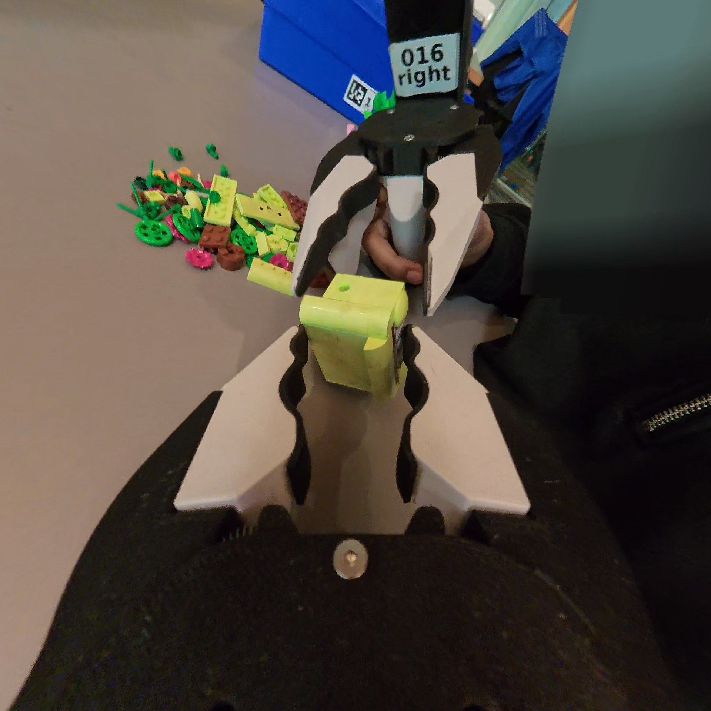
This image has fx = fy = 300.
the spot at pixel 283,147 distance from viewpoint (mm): 305
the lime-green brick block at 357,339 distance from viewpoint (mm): 126
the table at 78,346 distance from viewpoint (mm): 134
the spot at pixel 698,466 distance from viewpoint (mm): 138
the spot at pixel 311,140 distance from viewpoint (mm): 343
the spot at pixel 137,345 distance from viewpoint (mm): 146
